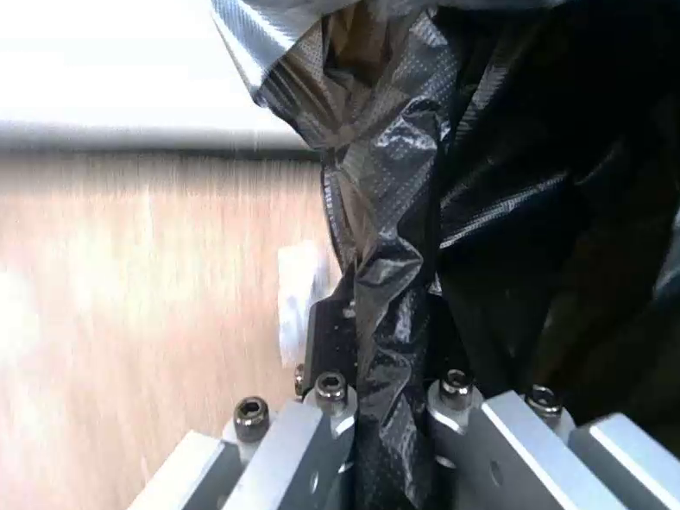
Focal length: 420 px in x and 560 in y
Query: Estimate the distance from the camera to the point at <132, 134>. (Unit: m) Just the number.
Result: 0.536
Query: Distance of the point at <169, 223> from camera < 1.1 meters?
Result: Yep.
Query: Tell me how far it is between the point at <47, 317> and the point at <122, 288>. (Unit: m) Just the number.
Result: 0.073
